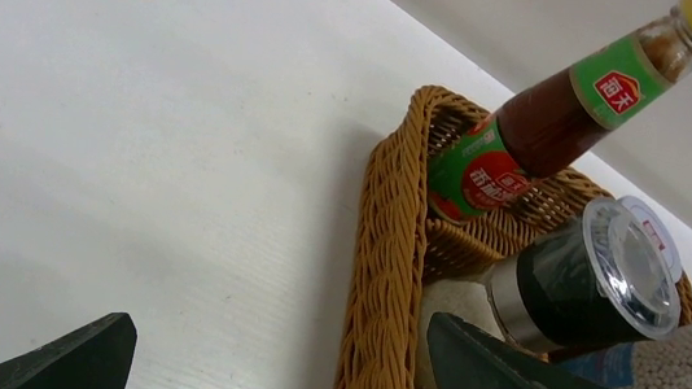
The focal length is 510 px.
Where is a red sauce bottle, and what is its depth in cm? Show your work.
Pixel: (561, 116)
Endpoints: (560, 71), (600, 139)
Size in pixels = sqrt((600 - 560)**2 + (139 - 71)**2) = 79 px
Real size ~ 4.3 cm
Distance = focal length * real size / size in pixels = 510 * 4.3 / 79 = 27.8 cm
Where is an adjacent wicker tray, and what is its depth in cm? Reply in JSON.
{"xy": [406, 249], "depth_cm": 26.0}
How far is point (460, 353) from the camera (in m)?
0.121
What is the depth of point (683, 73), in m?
0.239
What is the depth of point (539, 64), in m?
0.543
